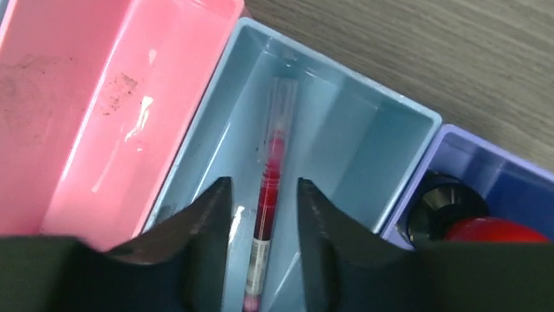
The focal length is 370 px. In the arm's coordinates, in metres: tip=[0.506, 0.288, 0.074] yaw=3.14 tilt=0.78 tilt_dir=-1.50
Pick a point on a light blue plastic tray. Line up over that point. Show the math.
Light blue plastic tray: pixel (360, 136)
Spot straight below the gripper: (270, 171)
Offset right in the image: about 0.046 m
Offset up in the image: about 0.018 m
Image right, in the arm's axes = (cos(yaw), sin(yaw)) = (cos(3.14), sin(3.14)) = (-1.000, 0.002)
Image up, in the arm's axes = (-sin(yaw), cos(yaw)) = (-0.002, -1.000)
Move = offset right * image right + offset up * image up = 0.046 * (-1.000, 0.002) + 0.018 * (-0.002, -1.000) = (-0.046, -0.018) m
Target = tip + move = (0.506, 0.288) + (-0.046, -0.018) = (0.460, 0.270) m
Distance to move = sqrt((-0.046)^2 + (-0.018)^2) = 0.049 m
Already lined up (within 0.02 m)? 0.049 >= 0.02, so no
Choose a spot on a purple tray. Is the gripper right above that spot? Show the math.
Purple tray: pixel (522, 192)
Spot straight below the gripper: (270, 171)
Offset right in the image: about 0.116 m
Offset up in the image: about -0.005 m
Image right, in the arm's axes = (cos(yaw), sin(yaw)) = (cos(3.14), sin(3.14)) = (-1.000, 0.002)
Image up, in the arm's axes = (-sin(yaw), cos(yaw)) = (-0.002, -1.000)
Move = offset right * image right + offset up * image up = 0.116 * (-1.000, 0.002) + (-0.005) * (-0.002, -1.000) = (-0.116, 0.005) m
Target = tip + move = (0.506, 0.288) + (-0.116, 0.005) = (0.390, 0.293) m
Distance to move = sqrt((-0.116)^2 + 0.005^2) = 0.116 m
Lined up (within 0.02 m)? 0.116 >= 0.02, so no
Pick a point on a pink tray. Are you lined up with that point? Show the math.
Pink tray: pixel (114, 35)
Spot straight below the gripper: (270, 171)
Offset right in the image: about -0.080 m
Offset up in the image: about 0.069 m
Image right, in the arm's axes = (cos(yaw), sin(yaw)) = (cos(3.14), sin(3.14)) = (-1.000, 0.002)
Image up, in the arm's axes = (-sin(yaw), cos(yaw)) = (-0.002, -1.000)
Move = offset right * image right + offset up * image up = -0.080 * (-1.000, 0.002) + 0.069 * (-0.002, -1.000) = (0.080, -0.069) m
Target = tip + move = (0.506, 0.288) + (0.080, -0.069) = (0.586, 0.219) m
Distance to move = sqrt(0.080^2 + (-0.069)^2) = 0.106 m
Lined up (within 0.02 m)? 0.106 >= 0.02, so no
